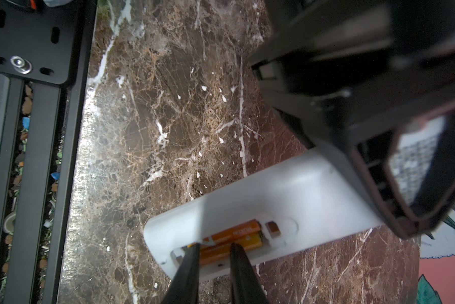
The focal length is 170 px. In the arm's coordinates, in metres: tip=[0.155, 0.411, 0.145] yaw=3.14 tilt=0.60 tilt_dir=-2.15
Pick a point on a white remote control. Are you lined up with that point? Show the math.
White remote control: pixel (301, 189)
Going straight down, the gripper lands at: (211, 254)
Error right in the picture ≈ 0.033 m
Error up in the picture ≈ 0.036 m
Picture right, in the arm's axes = (cos(yaw), sin(yaw)) = (cos(3.14), sin(3.14)) = (-1.000, 0.002)
Picture up, in the arm's axes = (-sin(yaw), cos(yaw)) = (-0.002, -1.000)
Move = error right × picture right + error up × picture up = 0.033 × (-1.000, 0.002) + 0.036 × (-0.002, -1.000) = (-0.033, -0.036) m
Target = tip + move = (0.155, 0.411) + (-0.033, -0.036) = (0.122, 0.375) m
Distance to move = √((-0.033)² + (-0.036)²) = 0.049 m
Lined up (within 0.02 m)? 0.049 ≥ 0.02, so no
